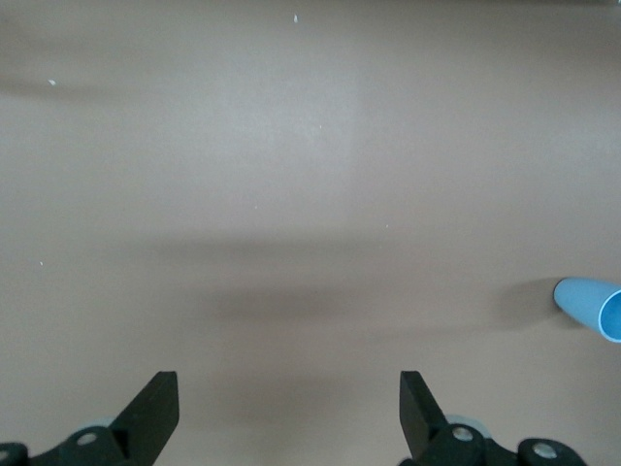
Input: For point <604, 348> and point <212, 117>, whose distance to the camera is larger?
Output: Point <604, 348>
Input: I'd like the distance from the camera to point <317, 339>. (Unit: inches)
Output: About 23.1 in
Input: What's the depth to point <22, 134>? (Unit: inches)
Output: About 19.3 in
